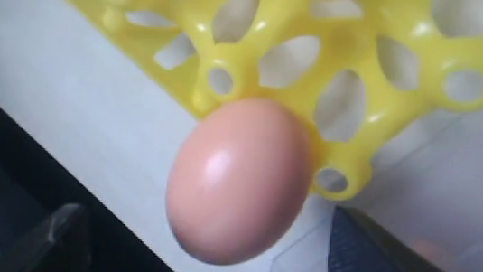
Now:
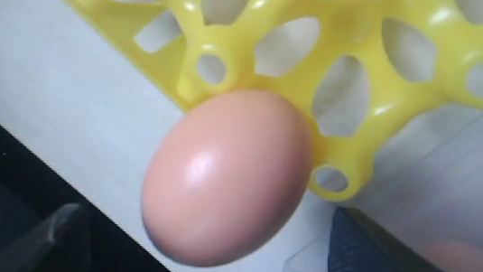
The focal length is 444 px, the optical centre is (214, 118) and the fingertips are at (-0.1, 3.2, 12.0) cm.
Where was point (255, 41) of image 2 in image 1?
[258, 56]
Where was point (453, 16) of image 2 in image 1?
[430, 31]
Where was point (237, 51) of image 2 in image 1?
[243, 64]
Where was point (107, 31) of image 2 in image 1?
[130, 51]
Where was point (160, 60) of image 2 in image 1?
[177, 75]
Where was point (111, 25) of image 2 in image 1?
[133, 46]
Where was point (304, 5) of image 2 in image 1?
[302, 25]
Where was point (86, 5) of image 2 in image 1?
[111, 29]
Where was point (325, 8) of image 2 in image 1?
[322, 28]
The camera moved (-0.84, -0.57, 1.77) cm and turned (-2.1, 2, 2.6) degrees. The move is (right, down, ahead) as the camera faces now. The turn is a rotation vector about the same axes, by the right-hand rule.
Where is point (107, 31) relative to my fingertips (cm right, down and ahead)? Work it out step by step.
In image 1: (130, 51)
Lens distortion: small
Without the rotation = (130, 51) rotated by (2.1, -2, -2.6) degrees = (110, 38)
Disparity in y = 38 - 31 = 7 px, too small to triangulate
Estimated depth ≈ 13.1 cm
Right of the camera = (x - centre x) · depth / focal length = (107 - 214) · 13.1 / 444 = -3.2 cm
Down from the camera = (y - centre y) · depth / focal length = (31 - 118) · 13.1 / 444 = -2.6 cm
From the fingertips = (right, down, depth) - fingertips = (-3.2, -2.6, 13.1) - (-0.1, 3.2, 12.0) = (-3.1, -5.8, 1.1) cm
Is that point where the fingertips would close? no
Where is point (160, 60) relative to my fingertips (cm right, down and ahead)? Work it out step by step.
In image 1: (177, 75)
Lens distortion: small
Without the rotation = (177, 75) rotated by (2.1, -2, -2.6) degrees = (159, 60)
Disparity in x = 159 - 160 = -1 px, too small to triangulate
Estimated depth ≈ 13.8 cm
Right of the camera = (x - centre x) · depth / focal length = (160 - 214) · 13.8 / 444 = -1.7 cm
Down from the camera = (y - centre y) · depth / focal length = (60 - 118) · 13.8 / 444 = -1.8 cm
From the fingertips = (right, down, depth) - fingertips = (-1.7, -1.8, 13.8) - (-0.1, 3.2, 12.0) = (-1.6, -5.0, 1.8) cm
Is that point where the fingertips would close? no
